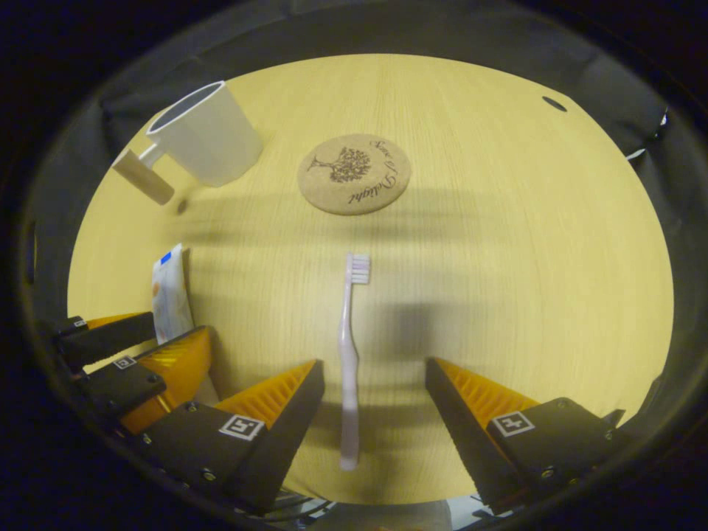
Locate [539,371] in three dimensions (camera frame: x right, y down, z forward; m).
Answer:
(0.141, 0.087, 0.127)

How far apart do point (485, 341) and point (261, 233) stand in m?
0.19

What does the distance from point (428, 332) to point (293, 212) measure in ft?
0.46

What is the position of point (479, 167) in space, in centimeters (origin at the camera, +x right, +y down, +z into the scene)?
(11.5, -10.8, 19.1)

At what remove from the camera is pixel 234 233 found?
184 millimetres

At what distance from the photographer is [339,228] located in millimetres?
174

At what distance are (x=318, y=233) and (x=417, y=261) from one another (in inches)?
2.93

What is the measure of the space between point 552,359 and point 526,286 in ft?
0.23

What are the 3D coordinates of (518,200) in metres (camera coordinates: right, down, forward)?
(0.146, -0.071, 0.176)

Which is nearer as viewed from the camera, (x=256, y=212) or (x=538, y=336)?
(x=538, y=336)

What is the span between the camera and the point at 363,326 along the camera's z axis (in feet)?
0.50

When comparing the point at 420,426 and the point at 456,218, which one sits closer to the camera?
the point at 420,426

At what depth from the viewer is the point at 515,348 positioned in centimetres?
13.7

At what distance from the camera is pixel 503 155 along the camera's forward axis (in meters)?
0.20

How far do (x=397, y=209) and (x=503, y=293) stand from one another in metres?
0.11

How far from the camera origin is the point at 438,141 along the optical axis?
0.20m

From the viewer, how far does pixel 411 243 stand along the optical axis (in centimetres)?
17.0

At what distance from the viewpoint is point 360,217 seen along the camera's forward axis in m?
0.18

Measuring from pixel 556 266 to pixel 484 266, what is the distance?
0.07 m

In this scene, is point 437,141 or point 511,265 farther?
point 437,141

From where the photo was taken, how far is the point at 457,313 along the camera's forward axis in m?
0.15
